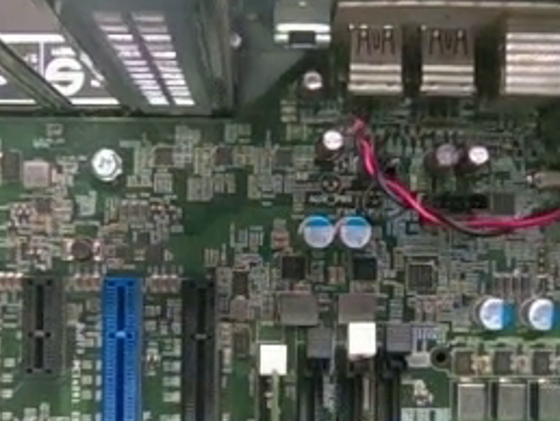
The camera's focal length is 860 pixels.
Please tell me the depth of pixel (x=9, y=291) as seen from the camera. 8.8 inches.
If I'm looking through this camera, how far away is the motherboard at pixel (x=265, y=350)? 8.1 inches.
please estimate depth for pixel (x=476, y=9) 7.8 inches.
